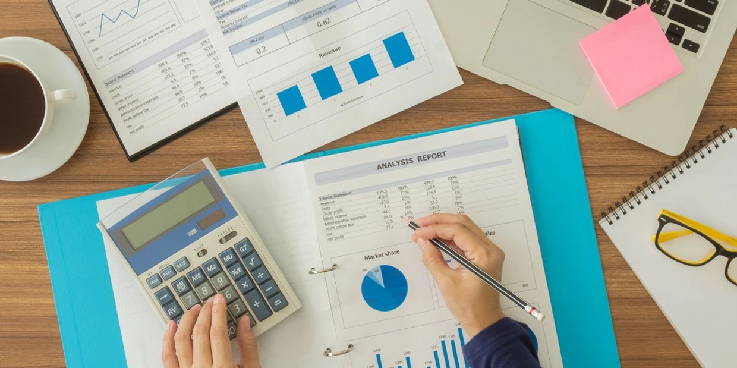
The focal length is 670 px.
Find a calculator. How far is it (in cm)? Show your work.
Pixel: (199, 251)
Endpoints: (131, 201), (287, 315)
Size in the image = √((287 − 131)² + (315 − 201)²) = 193 px
Actual size ≈ 18.7 cm
Distance = focal length × actual size ÷ size in the image = 670 × 18.7 ÷ 193 = 64.9 cm
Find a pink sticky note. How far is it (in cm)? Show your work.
Pixel: (632, 56)
Endpoints: (596, 74), (665, 37)
Size in the image = √((665 − 596)² + (74 − 37)²) = 78 px
Actual size ≈ 7.7 cm
Distance = focal length × actual size ÷ size in the image = 670 × 7.7 ÷ 78 = 66.1 cm
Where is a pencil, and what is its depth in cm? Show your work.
Pixel: (482, 274)
Endpoints: (402, 218), (544, 318)
Size in the image = √((544 − 402)² + (318 − 218)²) = 174 px
Actual size ≈ 15.6 cm
Distance = focal length × actual size ÷ size in the image = 670 × 15.6 ÷ 174 = 60.1 cm
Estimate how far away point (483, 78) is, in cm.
68.2
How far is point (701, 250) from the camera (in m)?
0.68
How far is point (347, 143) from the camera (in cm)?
68.1
